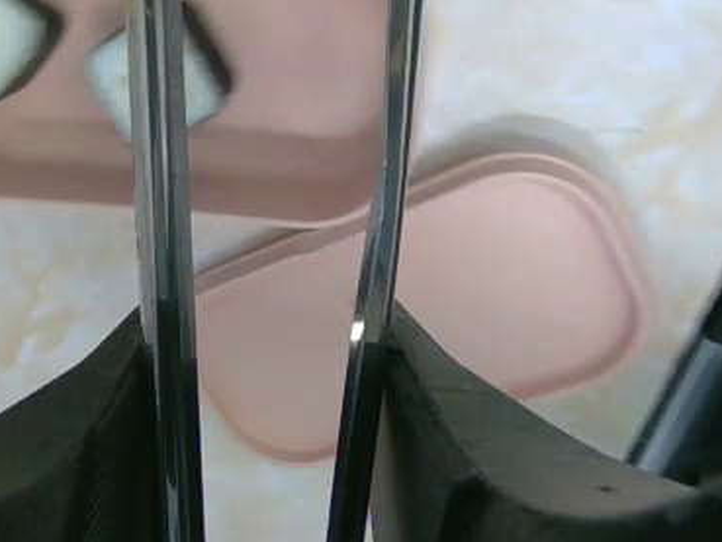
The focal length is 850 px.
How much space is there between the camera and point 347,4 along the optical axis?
0.291 meters

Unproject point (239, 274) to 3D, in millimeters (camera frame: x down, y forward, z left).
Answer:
(1, 334, 49)

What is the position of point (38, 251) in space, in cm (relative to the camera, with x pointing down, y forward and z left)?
(-0.8, 34.9, 13.8)

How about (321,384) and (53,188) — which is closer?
(53,188)

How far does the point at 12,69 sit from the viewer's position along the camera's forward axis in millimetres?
280

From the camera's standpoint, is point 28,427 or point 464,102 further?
point 464,102

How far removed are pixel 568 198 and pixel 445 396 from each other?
21.5cm

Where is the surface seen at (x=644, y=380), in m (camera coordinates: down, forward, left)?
(0.043, 0.353, -0.111)

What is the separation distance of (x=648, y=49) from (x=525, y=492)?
257 mm

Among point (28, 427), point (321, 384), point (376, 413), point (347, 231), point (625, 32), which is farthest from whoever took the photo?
point (321, 384)

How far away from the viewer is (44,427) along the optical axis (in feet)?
0.282

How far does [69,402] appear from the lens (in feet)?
0.309

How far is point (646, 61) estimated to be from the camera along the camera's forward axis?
0.967 ft

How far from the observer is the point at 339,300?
342 mm

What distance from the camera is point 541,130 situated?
0.309 meters

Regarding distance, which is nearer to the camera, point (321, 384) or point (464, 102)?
point (464, 102)

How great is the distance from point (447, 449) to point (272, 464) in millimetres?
316

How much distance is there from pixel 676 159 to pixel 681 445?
4.77 inches

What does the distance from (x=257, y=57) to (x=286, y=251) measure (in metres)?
0.075

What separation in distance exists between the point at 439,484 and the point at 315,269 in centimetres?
24.9

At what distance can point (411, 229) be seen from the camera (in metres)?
0.315

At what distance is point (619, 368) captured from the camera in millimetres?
327

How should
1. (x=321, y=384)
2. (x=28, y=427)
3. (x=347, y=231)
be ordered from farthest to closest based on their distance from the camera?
1. (x=321, y=384)
2. (x=347, y=231)
3. (x=28, y=427)
